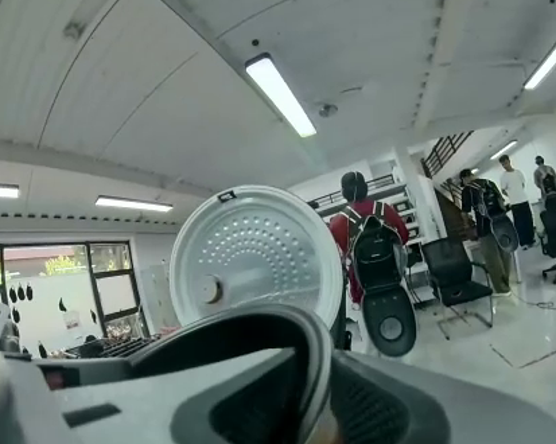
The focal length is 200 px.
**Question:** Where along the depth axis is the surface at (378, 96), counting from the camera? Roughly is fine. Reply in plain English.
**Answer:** The picture puts the surface at (378, 96) at a depth of 223 cm.

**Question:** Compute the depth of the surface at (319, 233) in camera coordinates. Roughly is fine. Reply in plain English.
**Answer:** In camera coordinates, the surface at (319, 233) has a depth of 26 cm.

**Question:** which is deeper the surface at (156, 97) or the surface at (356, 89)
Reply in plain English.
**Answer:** Of the surface at (156, 97) and the surface at (356, 89), the more remote from the camera is the surface at (356, 89).

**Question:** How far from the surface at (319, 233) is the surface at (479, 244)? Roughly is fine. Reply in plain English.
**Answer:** The segment joining the surface at (479, 244) and the surface at (319, 233) has a length of 314 cm.

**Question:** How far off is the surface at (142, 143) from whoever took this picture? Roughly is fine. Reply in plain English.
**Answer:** Along the camera's viewing axis, the surface at (142, 143) is 219 cm out.

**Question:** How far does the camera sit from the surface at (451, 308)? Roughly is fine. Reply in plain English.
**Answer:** In this image, the depth of the surface at (451, 308) is roughly 187 cm.

